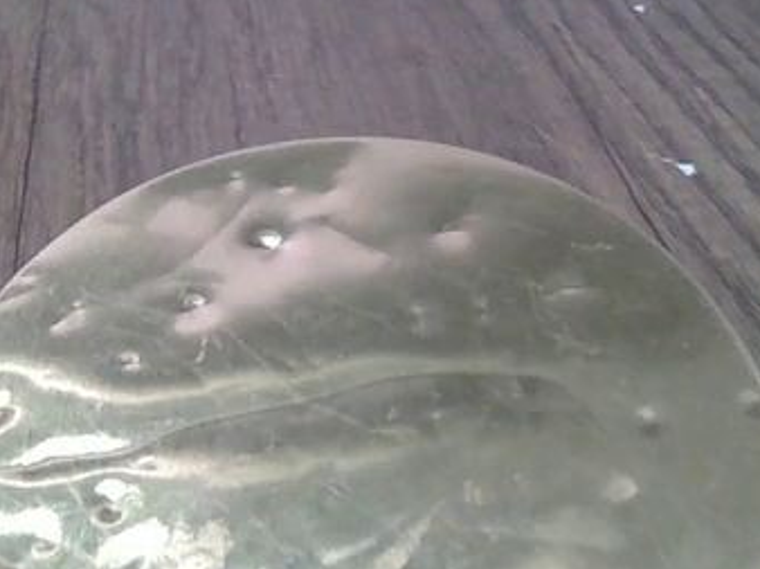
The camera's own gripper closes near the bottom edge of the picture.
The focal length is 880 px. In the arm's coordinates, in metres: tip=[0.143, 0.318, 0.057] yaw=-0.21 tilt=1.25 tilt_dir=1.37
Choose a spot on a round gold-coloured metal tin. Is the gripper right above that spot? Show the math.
Round gold-coloured metal tin: at (351, 455)
Where the gripper would land: (329, 548)
Offset right in the picture: about 0.002 m
Offset up in the picture: about -0.002 m
Picture right, in the arm's axes = (cos(yaw), sin(yaw)) = (cos(-0.21), sin(-0.21)) = (0.978, -0.208)
Picture up, in the arm's axes = (-sin(yaw), cos(yaw)) = (0.208, 0.978)
Move = offset right * picture right + offset up * picture up = 0.002 * (0.978, -0.208) + (-0.002) * (0.208, 0.978) = (0.002, -0.002) m
Target = tip + move = (0.143, 0.318) + (0.002, -0.002) = (0.145, 0.316) m
Length of the move = sqrt(0.002^2 + (-0.002)^2) = 0.003 m
Lined up (within 0.02 m)? 0.003 < 0.02, so yes
